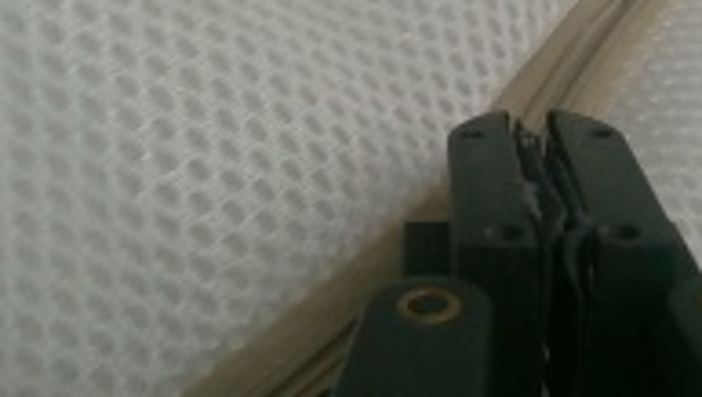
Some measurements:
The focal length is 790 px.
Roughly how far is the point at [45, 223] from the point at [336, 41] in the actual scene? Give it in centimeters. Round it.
4
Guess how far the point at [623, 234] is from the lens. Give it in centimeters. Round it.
7
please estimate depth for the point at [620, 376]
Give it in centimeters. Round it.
7
